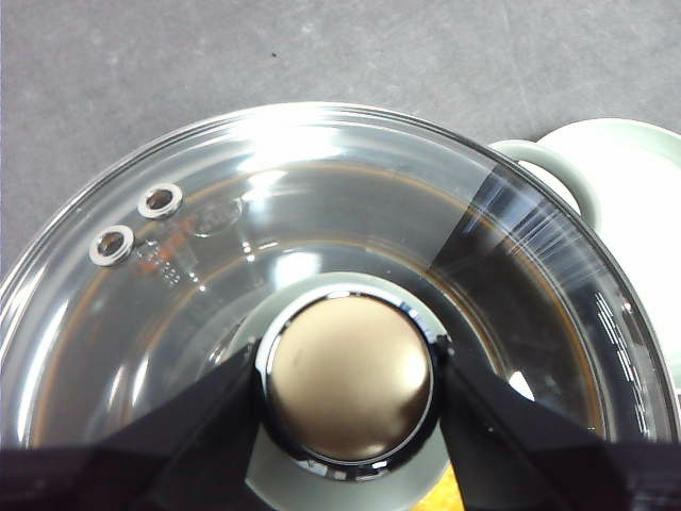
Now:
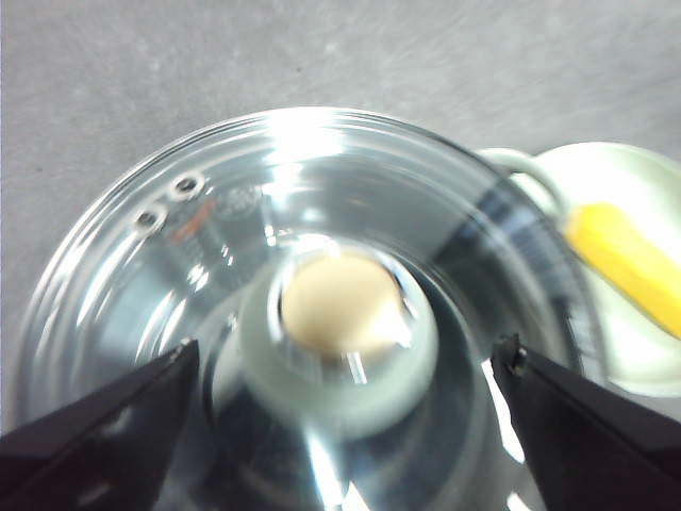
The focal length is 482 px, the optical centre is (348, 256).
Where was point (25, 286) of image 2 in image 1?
out of view
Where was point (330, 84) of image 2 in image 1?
[308, 70]
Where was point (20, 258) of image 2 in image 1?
out of view
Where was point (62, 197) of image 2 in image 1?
[17, 214]
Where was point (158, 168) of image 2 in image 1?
[117, 186]
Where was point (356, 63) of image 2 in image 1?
[336, 45]
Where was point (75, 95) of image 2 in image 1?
[24, 98]
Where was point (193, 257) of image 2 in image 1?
[168, 283]
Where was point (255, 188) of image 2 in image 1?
[236, 200]
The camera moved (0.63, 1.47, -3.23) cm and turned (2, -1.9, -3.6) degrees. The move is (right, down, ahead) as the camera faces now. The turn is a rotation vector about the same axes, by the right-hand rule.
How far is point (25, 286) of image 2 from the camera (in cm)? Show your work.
Same point in image 1: out of view, so can't triangulate
Depth by eye ≈ 34.4 cm
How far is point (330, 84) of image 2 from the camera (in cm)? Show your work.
Same point in image 1: (308, 70)
Lens distortion: small
Corrected for the turn = (308, 70) rotated by (-2, 1.9, 3.6) degrees = (336, 88)
Parallax in x = 336 − 330 = 6 px, too small to triangulate
Depth by eye ≈ 43.6 cm
